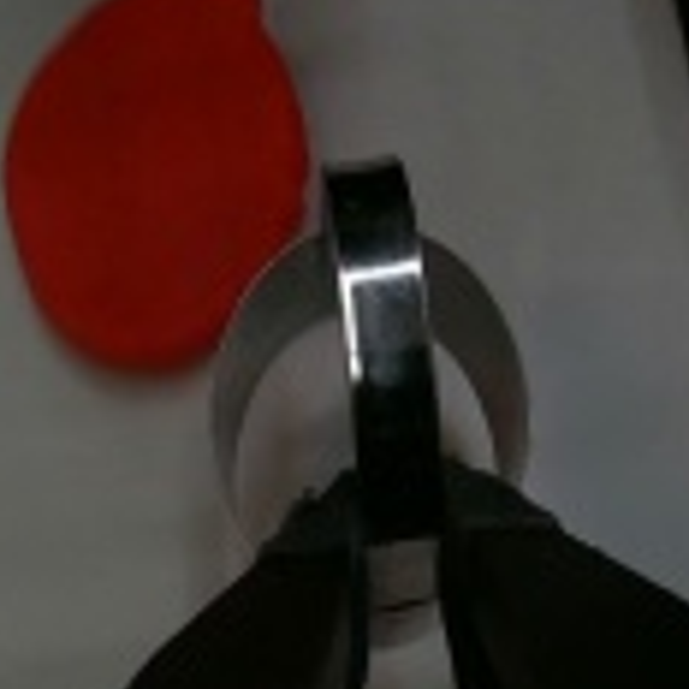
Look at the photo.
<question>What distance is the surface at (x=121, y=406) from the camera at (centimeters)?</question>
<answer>22.8</answer>
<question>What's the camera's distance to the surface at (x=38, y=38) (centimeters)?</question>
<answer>26.6</answer>
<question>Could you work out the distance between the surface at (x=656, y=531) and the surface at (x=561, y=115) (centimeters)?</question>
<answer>8.4</answer>
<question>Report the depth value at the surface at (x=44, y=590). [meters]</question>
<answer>0.216</answer>
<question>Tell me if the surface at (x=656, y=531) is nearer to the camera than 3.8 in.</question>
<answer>No.</answer>
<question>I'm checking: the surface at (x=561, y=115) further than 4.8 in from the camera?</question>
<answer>Yes.</answer>
